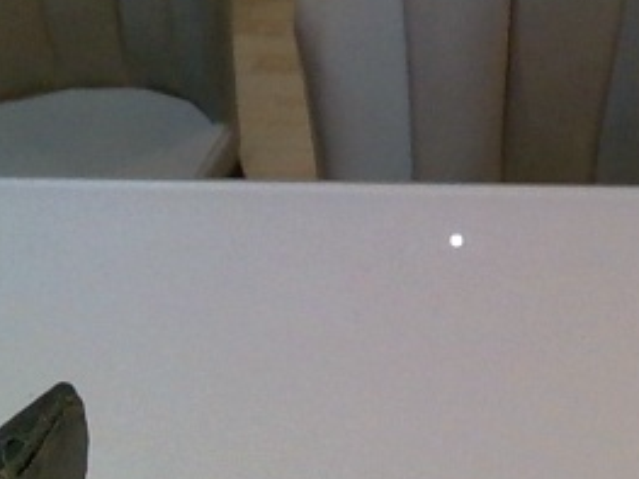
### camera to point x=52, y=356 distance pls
26.8 inches

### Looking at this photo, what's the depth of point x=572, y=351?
25.2 inches

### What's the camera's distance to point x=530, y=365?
24.8 inches

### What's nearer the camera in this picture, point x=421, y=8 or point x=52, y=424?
Point x=52, y=424

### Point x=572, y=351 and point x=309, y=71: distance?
18.9 inches

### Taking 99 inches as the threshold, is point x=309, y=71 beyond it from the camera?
No

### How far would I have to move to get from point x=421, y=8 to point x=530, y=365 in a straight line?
19.9 inches

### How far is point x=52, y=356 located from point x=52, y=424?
24.0 inches

